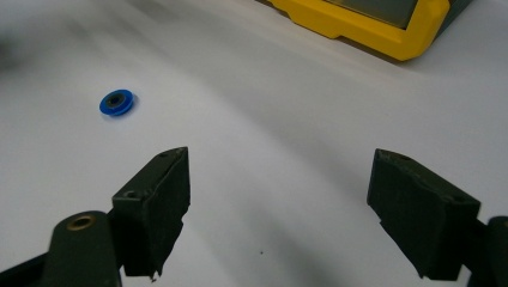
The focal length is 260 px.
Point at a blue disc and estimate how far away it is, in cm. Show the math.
Position in the image: (116, 102)
Edges: (101, 102), (132, 102)
Span in the image = 132 - 101 = 31 px
Real span: about 2.7 cm
Distance from the camera = focal length * real span / span in the image = 260 * 2.7 / 31 = 22.6 cm
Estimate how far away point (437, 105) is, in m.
0.192
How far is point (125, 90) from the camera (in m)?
0.232
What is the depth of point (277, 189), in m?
0.171
